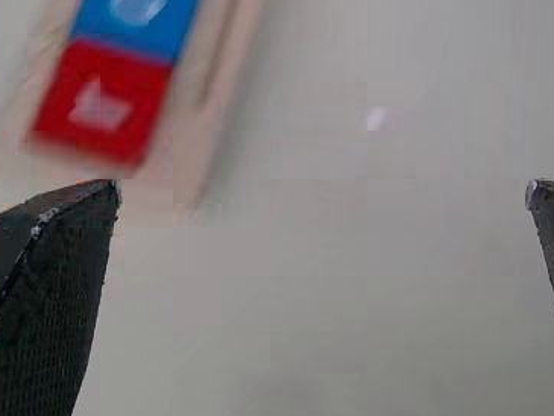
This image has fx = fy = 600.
[INFO] depth at the spot at 28,386: 7 cm
[INFO] depth at the spot at 8,375: 6 cm
[INFO] depth at the spot at 22,163: 16 cm
[INFO] depth at the spot at 0,398: 6 cm
[INFO] depth at the spot at 46,64: 16 cm
[INFO] depth at the spot at 195,40: 17 cm
[INFO] the spot at 88,158 observed depth: 16 cm
